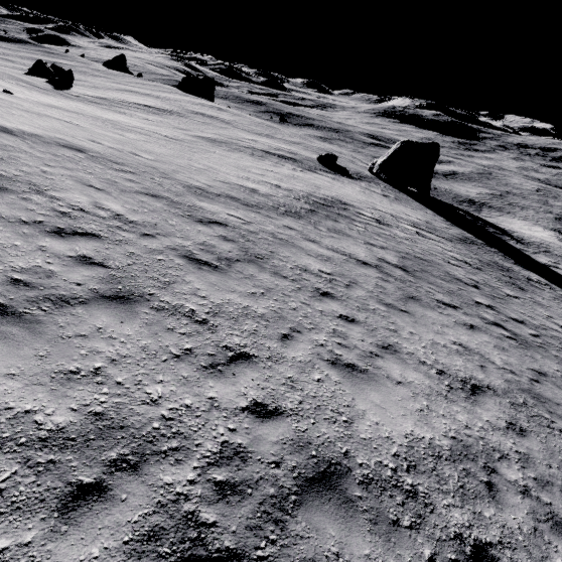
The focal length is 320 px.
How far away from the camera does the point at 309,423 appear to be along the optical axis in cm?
485

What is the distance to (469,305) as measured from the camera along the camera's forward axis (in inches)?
512

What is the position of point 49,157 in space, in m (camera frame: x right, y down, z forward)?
(-7.00, -3.73, 9.47)

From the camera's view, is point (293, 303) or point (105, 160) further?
point (105, 160)

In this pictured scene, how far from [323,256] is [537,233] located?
8279 centimetres

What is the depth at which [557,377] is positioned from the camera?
1044 centimetres

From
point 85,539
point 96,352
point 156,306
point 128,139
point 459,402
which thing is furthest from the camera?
point 128,139

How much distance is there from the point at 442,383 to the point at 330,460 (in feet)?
13.8

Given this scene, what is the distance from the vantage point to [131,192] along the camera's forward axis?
378 inches

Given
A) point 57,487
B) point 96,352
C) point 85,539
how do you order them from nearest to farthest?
point 85,539 < point 57,487 < point 96,352

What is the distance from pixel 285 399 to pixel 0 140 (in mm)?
10921

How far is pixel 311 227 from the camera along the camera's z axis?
1434cm

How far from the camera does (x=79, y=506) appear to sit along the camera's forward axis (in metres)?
2.83

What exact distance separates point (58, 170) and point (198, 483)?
9240 mm

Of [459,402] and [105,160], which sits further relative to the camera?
[105,160]

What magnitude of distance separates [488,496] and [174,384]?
5.21 metres

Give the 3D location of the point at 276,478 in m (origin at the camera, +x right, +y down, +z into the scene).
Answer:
(-0.06, 2.43, 3.94)

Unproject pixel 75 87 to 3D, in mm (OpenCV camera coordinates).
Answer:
(-27394, -25758, 41810)

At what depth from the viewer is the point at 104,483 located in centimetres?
306

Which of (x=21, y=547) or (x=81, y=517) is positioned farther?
(x=81, y=517)

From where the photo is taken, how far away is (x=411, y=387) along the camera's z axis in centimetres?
684

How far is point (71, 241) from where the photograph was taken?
6.07 m

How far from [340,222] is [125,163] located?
1045 cm
